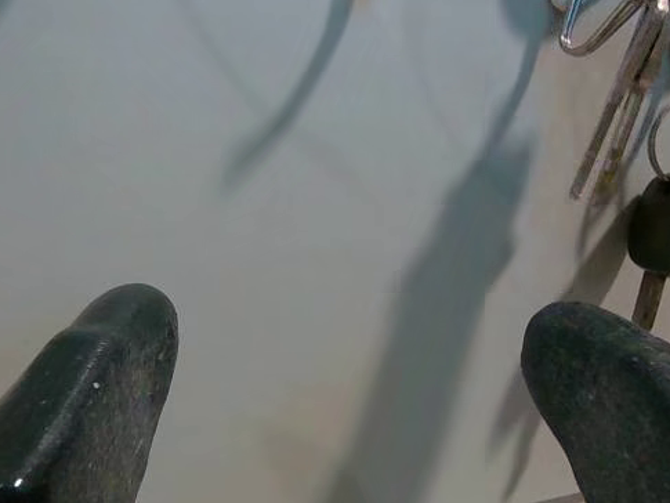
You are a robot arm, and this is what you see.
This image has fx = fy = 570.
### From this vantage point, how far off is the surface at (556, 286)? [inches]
It's roughly 7 in from the lens.

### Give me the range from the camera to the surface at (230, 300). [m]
Approximately 0.13 m.

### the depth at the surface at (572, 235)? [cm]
Somewhere near 18 cm.

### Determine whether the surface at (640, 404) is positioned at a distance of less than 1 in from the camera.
no

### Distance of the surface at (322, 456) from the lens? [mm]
158 mm.

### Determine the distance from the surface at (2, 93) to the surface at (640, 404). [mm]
Straight line: 112 mm.

